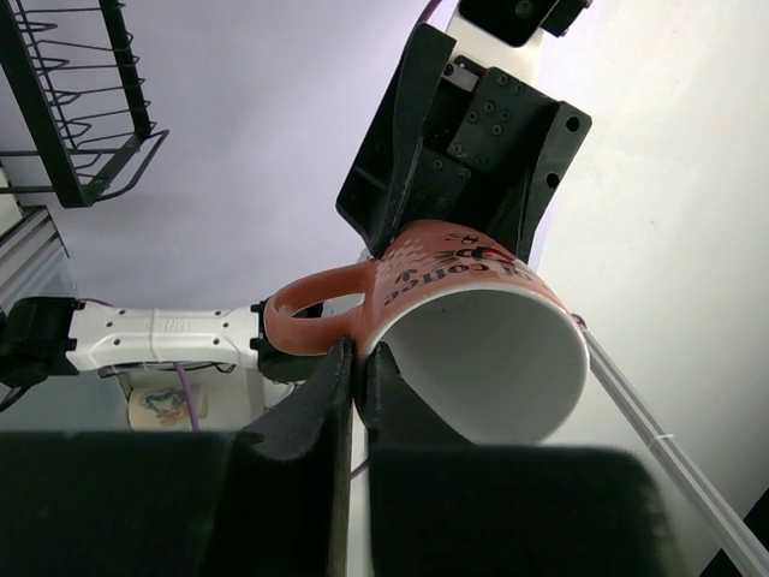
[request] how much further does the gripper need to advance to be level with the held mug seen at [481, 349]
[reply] 1.6 cm
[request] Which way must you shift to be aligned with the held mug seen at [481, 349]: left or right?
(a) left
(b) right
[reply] (b)
